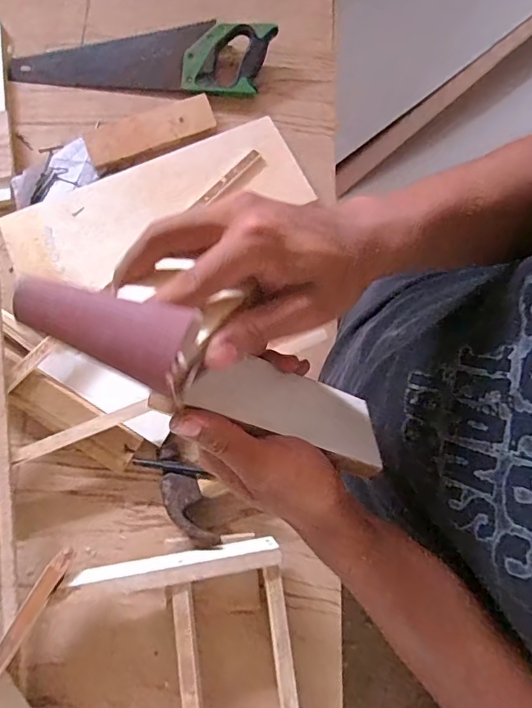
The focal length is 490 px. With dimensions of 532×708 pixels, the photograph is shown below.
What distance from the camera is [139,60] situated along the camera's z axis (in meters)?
0.743

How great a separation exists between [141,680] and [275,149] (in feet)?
2.404

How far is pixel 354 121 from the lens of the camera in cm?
141.3

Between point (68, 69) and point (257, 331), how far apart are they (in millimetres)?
754

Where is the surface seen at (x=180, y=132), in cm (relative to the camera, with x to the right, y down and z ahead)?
(-13.6, -35.3, 73.3)

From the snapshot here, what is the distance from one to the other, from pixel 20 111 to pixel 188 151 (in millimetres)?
312

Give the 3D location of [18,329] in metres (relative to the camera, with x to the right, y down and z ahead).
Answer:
(-0.352, -0.035, 0.665)

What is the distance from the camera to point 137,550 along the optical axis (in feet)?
2.110

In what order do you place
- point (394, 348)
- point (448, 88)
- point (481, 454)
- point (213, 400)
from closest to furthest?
point (213, 400) < point (481, 454) < point (394, 348) < point (448, 88)

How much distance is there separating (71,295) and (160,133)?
599 mm

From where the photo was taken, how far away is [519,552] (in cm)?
28.7

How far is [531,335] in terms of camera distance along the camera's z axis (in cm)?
31.4

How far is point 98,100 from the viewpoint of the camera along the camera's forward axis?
75.1 centimetres

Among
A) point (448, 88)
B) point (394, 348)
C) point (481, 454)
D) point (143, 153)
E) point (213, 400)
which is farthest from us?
point (448, 88)

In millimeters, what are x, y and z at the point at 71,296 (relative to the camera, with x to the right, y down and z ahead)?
(-94, -28, 227)

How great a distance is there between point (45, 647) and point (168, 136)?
71.9cm

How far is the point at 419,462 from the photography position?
0.380 m

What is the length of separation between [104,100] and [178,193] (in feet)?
0.767

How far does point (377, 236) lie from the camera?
292 mm

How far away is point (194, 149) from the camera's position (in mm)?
714

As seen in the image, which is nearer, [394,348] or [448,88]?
[394,348]

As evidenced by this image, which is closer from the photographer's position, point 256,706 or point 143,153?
point 256,706

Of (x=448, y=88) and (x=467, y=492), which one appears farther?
(x=448, y=88)
